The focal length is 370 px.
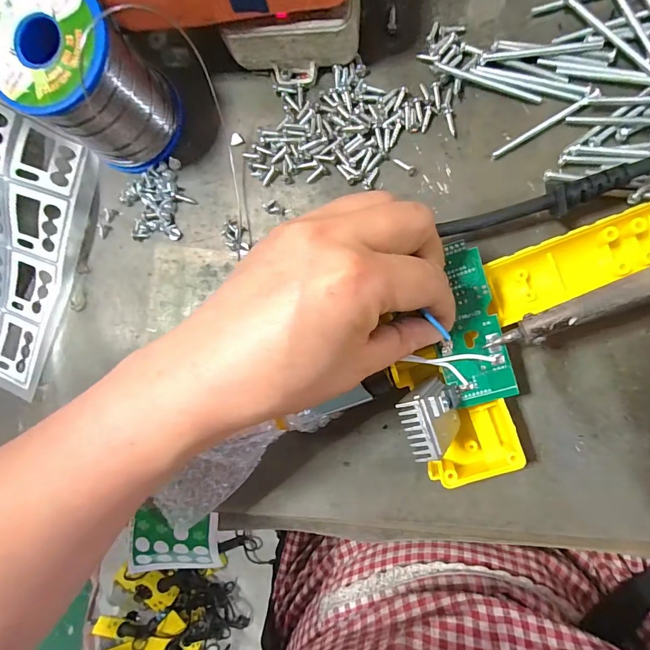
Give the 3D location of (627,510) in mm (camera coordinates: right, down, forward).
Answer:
(170, 104, 183)

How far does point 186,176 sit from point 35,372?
0.532 feet

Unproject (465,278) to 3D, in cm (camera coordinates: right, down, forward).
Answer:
(7.1, -2.2, 18.1)

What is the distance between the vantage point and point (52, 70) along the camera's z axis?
0.204 m

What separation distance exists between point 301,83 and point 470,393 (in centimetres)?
20.6

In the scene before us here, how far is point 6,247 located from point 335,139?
0.712 ft

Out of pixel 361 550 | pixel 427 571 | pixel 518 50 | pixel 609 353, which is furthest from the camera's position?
pixel 361 550

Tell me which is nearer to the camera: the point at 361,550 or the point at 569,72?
the point at 569,72

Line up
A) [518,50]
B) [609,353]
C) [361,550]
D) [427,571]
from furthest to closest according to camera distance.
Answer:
[361,550], [427,571], [518,50], [609,353]

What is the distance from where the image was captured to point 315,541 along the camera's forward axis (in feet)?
1.131

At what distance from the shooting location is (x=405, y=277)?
0.439ft

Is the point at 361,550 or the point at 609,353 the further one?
the point at 361,550

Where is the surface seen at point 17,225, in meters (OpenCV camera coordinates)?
(-0.188, -0.059, 0.261)

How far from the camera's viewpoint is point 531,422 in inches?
7.76

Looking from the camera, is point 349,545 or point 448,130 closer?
point 448,130

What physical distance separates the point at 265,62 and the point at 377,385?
19.8 centimetres

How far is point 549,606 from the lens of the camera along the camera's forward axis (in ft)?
0.738

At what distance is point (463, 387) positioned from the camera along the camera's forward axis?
185 millimetres

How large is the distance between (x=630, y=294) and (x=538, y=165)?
0.319ft

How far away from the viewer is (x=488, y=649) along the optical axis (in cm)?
18.1

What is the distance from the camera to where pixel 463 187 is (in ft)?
0.714

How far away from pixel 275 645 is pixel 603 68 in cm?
48.2

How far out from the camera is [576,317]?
157 millimetres
